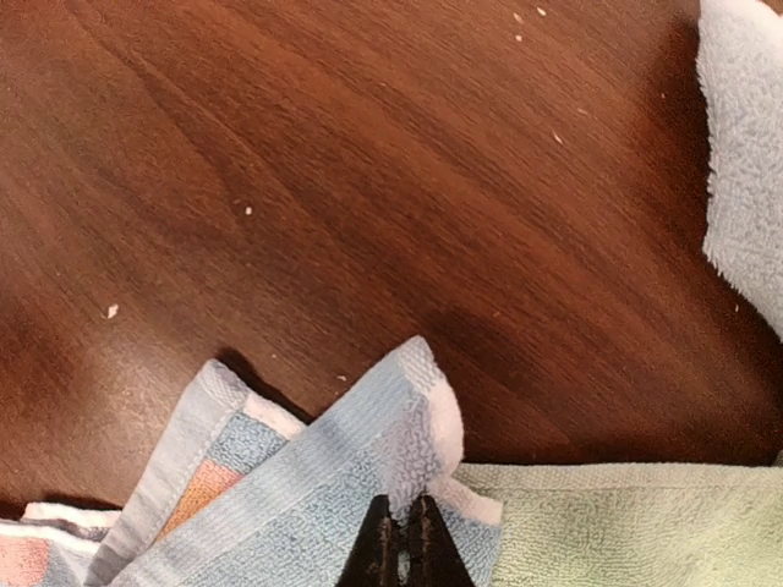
Determine the left-right offset of the green towel at pixel (593, 525) from the fingertips. right 5.7 cm
The green towel at pixel (593, 525): does the gripper go up or down in its camera picture to point straight at it? down
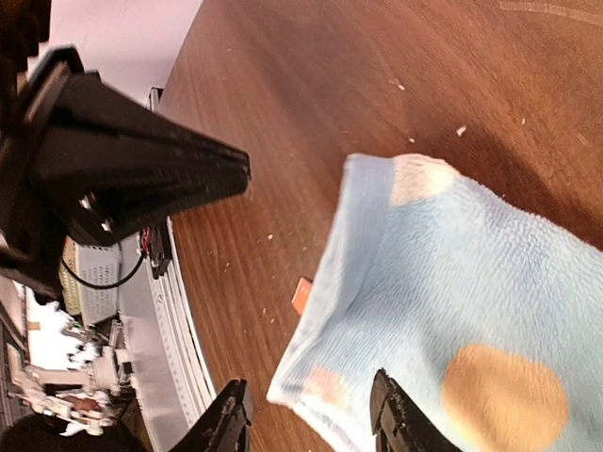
Determine the left-right offset of the spotted blue towel at pixel (447, 287) from the fingertips. right 4.3 cm
The spotted blue towel at pixel (447, 287): does the gripper go up or down in its camera picture to point straight at it? up
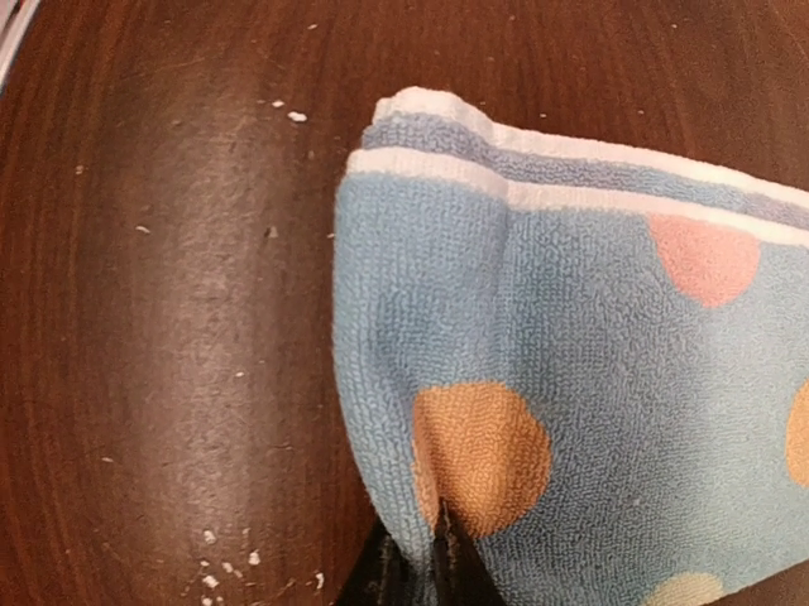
Determine the left-right offset of the towel at pixel (571, 316) from the fingertips. right 3.7 cm
The towel at pixel (571, 316): does the gripper go up or down in its camera picture to point straight at it? up
